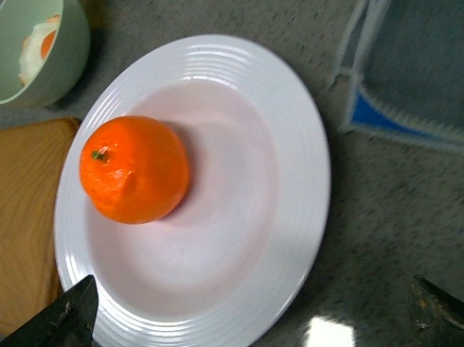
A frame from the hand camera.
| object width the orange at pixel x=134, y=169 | 73 millimetres |
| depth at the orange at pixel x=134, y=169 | 230 millimetres |
